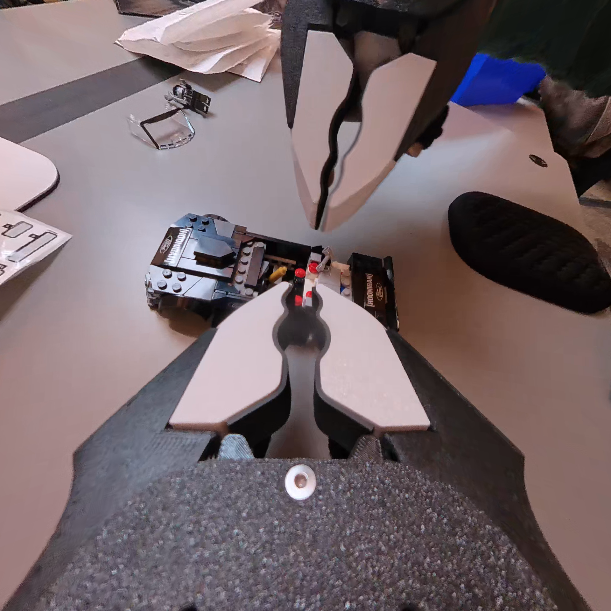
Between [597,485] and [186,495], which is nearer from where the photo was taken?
[186,495]

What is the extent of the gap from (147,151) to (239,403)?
270mm

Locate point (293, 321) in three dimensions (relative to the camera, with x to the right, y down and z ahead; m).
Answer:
(-0.008, 0.010, 0.166)

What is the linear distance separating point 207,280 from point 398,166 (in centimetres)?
29.6

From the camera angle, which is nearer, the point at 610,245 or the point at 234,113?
the point at 234,113

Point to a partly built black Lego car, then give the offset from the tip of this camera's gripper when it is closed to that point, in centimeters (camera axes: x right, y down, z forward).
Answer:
(198, 264), offset (-6.5, -1.6, 1.4)

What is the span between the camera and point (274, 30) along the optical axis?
0.38m

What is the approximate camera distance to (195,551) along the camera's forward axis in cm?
4.1

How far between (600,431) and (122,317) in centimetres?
36.0

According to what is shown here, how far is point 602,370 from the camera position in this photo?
23.5cm

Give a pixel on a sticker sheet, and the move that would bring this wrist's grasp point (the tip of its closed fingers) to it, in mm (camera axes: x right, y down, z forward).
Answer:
[23,244], offset (-174, -28, 15)

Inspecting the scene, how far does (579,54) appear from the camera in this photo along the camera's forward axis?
170 millimetres

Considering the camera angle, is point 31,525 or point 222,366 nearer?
point 222,366

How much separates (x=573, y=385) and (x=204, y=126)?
42.9cm

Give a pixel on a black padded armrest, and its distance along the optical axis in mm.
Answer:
(525, 251), 264 mm

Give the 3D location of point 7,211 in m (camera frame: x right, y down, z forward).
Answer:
(-0.194, -0.061, 0.167)

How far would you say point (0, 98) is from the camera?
0.22 meters

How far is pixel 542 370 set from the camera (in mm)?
218

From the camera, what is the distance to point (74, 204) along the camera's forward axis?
0.19m

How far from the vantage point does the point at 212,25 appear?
29.9 centimetres

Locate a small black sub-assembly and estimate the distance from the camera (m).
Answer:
[190, 97], 0.274 m
